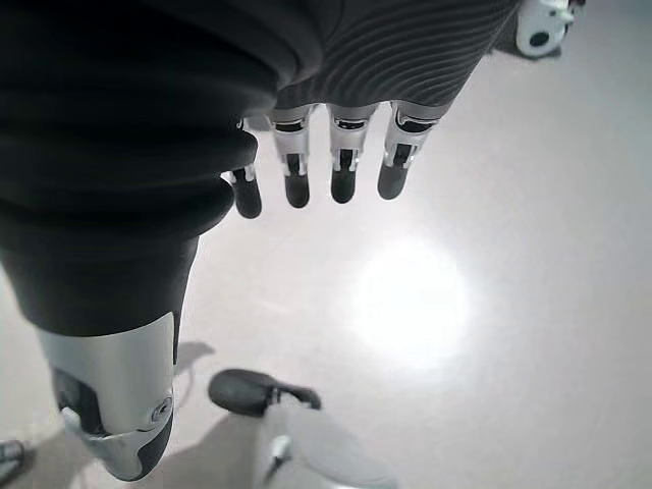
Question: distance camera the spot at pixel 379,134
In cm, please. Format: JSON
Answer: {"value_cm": 63.3}

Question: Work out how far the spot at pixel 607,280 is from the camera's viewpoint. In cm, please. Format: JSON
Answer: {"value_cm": 56.2}

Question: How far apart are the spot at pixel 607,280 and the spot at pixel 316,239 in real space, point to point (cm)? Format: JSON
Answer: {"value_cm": 53.2}

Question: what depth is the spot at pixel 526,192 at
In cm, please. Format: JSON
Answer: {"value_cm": 60.4}

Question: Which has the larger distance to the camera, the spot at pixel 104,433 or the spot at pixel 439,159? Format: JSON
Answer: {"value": "spot at pixel 439,159"}

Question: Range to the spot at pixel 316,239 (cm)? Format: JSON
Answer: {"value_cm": 58.2}

